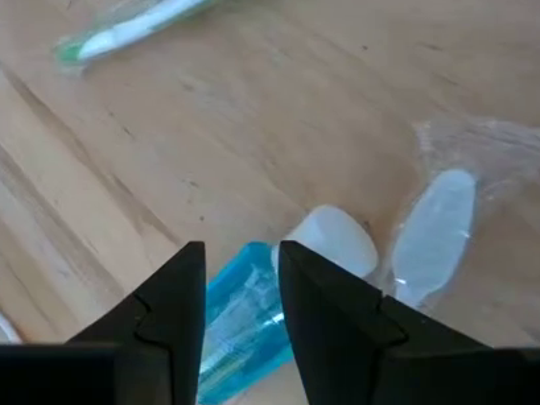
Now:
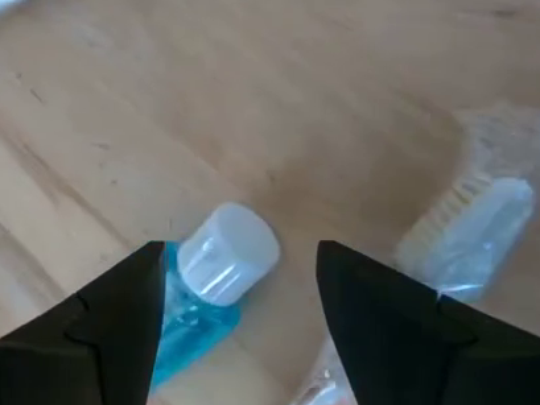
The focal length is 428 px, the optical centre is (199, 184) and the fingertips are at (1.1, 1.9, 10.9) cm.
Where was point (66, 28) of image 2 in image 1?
[163, 73]
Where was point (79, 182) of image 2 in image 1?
[164, 214]
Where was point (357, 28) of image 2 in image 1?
[461, 83]
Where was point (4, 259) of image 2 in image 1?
[87, 281]
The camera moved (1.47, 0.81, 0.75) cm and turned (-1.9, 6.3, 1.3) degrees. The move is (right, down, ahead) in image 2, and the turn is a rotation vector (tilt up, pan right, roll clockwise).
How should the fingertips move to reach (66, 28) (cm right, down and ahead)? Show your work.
Same point in image 1: (163, 73)
Lens distortion: small
Without the rotation = (163, 73) rotated by (1.9, -6.3, -1.3) degrees = (112, 57)
Parallax in x = 112 - 66 = 46 px
Pixels from centre = 112 - 199 = -87 px
Depth = (focal length * move right - pixels from centre * move ahead) / parallax = (428 * 1.47 - (-87) * 0.75) / 46 = (629.16 - (-65.25)) / 46 = 694.41 / 46 = 15.1 cm
Right of the camera = (x - centre x) * depth / focal length = (66 - 199) * 15.1 / 428 = -4.7 cm
Down from the camera = (y - centre y) * depth / focal length = (28 - 184) * 15.1 / 428 = -5.5 cm
Offset = (right, down, depth) - fingertips = (-4.7, -5.5, 15.1) - (1.1, 1.9, 10.9) = (-5.8, -7.4, 4.2) cm
Between the fingers? no
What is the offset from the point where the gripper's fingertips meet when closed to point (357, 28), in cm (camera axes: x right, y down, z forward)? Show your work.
Same point in image 1: (461, 83)
Lens distortion: small
Without the rotation = (461, 83) rotated by (1.9, -6.3, -1.3) degrees = (400, 69)
Parallax in x = 400 - 357 = 43 px
Pixels from centre = 400 - 199 = 201 px
Depth = (focal length * move right - pixels from centre * move ahead) / parallax = (428 * 1.47 - 201 * 0.75) / 43 = (629.16 - 150.75) / 43 = 478.41 / 43 = 11.1 cm
Right of the camera = (x - centre x) * depth / focal length = (357 - 199) * 11.1 / 428 = 4.1 cm
Down from the camera = (y - centre y) * depth / focal length = (28 - 184) * 11.1 / 428 = -4.0 cm
Offset = (right, down, depth) - fingertips = (4.1, -4.0, 11.1) - (1.1, 1.9, 10.9) = (3.0, -5.9, 0.2) cm
Between the fingers? no
